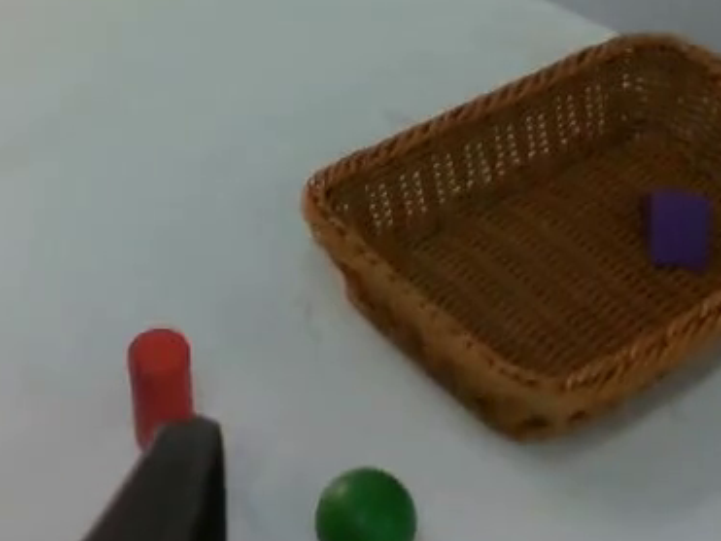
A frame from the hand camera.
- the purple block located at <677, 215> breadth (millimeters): 34
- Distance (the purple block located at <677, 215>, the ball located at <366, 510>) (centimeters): 28
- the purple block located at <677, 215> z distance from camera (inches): 26
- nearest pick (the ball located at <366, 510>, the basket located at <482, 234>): ball
